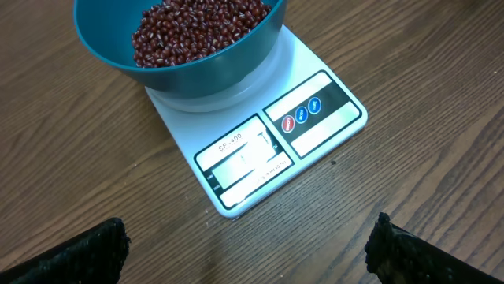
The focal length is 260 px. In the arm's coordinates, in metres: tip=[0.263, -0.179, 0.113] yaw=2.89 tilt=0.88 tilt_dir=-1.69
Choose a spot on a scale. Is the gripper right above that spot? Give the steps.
Scale: pixel (253, 131)
Going straight down, the gripper lands at: (274, 244)
Offset right in the picture ≈ -0.014 m
Offset up in the picture ≈ 0.091 m
Picture right, in the arm's axes = (cos(yaw), sin(yaw)) = (cos(2.89), sin(2.89)) = (-0.969, 0.249)
Picture up, in the arm's axes = (-sin(yaw), cos(yaw)) = (-0.249, -0.969)
Move = offset right × picture right + offset up × picture up = -0.014 × (-0.969, 0.249) + 0.091 × (-0.249, -0.969) = (-0.009, -0.092) m
Goal = tip + move = (0.263, -0.179) + (-0.009, -0.092) = (0.254, -0.271) m
Length of the move = √((-0.009)² + (-0.092)²) = 0.092 m
Lined up (within 0.02 m)? 0.092 ≥ 0.02, so no
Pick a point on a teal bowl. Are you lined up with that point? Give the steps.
Teal bowl: pixel (107, 19)
Going straight down, the gripper lands at: (274, 244)
Offset right in the picture ≈ -0.132 m
Offset up in the picture ≈ 0.176 m
Picture right, in the arm's axes = (cos(yaw), sin(yaw)) = (cos(2.89), sin(2.89)) = (-0.969, 0.249)
Picture up, in the arm's axes = (-sin(yaw), cos(yaw)) = (-0.249, -0.969)
Move = offset right × picture right + offset up × picture up = -0.132 × (-0.969, 0.249) + 0.176 × (-0.249, -0.969) = (0.084, -0.203) m
Goal = tip + move = (0.263, -0.179) + (0.084, -0.203) = (0.347, -0.382) m
Length of the move = √(0.084² + (-0.203)²) = 0.220 m
Lined up (within 0.02 m)? 0.220 ≥ 0.02, so no
